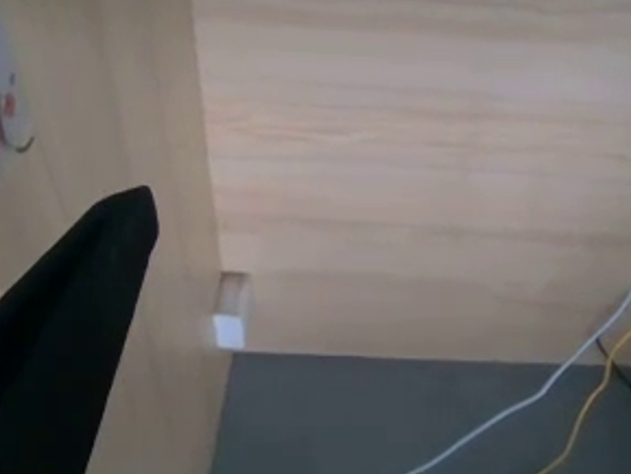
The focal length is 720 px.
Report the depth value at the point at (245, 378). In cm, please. about 116.1 centimetres
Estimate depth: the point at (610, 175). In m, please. about 0.891 metres
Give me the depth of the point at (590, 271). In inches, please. about 40.2 inches
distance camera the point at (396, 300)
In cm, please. about 108.2 centimetres
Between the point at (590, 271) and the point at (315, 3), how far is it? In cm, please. about 56.5 centimetres
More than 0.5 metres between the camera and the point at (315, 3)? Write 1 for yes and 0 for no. 1
